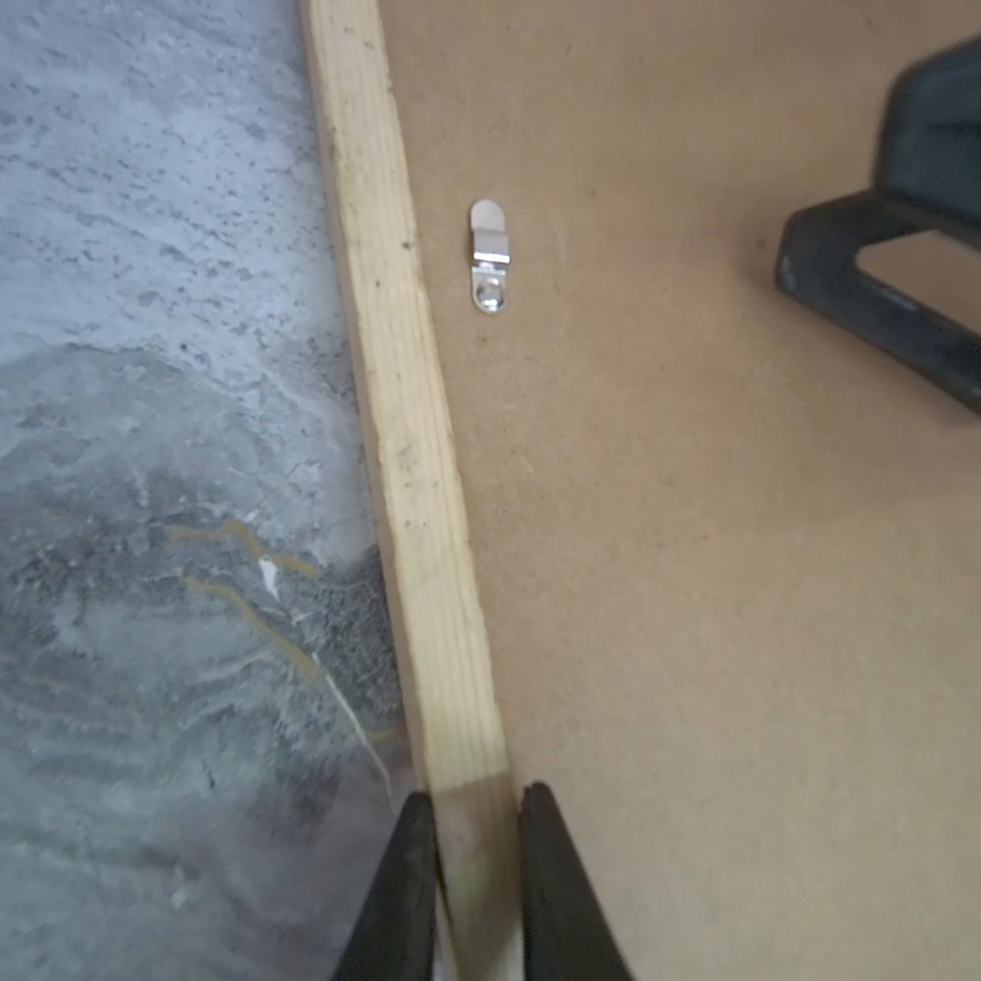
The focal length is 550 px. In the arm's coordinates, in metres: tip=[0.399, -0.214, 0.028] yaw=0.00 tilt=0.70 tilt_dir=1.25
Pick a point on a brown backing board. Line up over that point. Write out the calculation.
Brown backing board: at (888, 669)
Going straight down, the gripper lands at: (472, 824)
Offset right in the picture ≈ 0.099 m
Offset up in the picture ≈ 0.020 m
Picture right, in the arm's axes = (cos(yaw), sin(yaw)) = (cos(0.00), sin(0.00)) = (1.000, 0.000)
Picture up, in the arm's axes = (-sin(yaw), cos(yaw)) = (0.000, 1.000)
Move = offset right × picture right + offset up × picture up = 0.099 × (1.000, 0.000) + 0.020 × (0.000, 1.000) = (0.099, 0.020) m
New position = tip + move = (0.399, -0.214) + (0.099, 0.020) = (0.498, -0.194) m
Length of the move = √(0.099² + 0.020²) = 0.101 m
Lined up already (within 0.02 m)? 0.101 ≥ 0.02, so no
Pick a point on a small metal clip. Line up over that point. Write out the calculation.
Small metal clip: at (490, 239)
Going straight down, the gripper lands at: (472, 824)
Offset right in the picture ≈ 0.004 m
Offset up in the picture ≈ 0.105 m
Picture right, in the arm's axes = (cos(yaw), sin(yaw)) = (cos(0.00), sin(0.00)) = (1.000, 0.000)
Picture up, in the arm's axes = (-sin(yaw), cos(yaw)) = (0.000, 1.000)
Move = offset right × picture right + offset up × picture up = 0.004 × (1.000, 0.000) + 0.105 × (0.000, 1.000) = (0.004, 0.105) m
New position = tip + move = (0.399, -0.214) + (0.004, 0.105) = (0.403, -0.109) m
Length of the move = √(0.004² + 0.105²) = 0.105 m
Lined up already (within 0.02 m)? 0.105 ≥ 0.02, so no
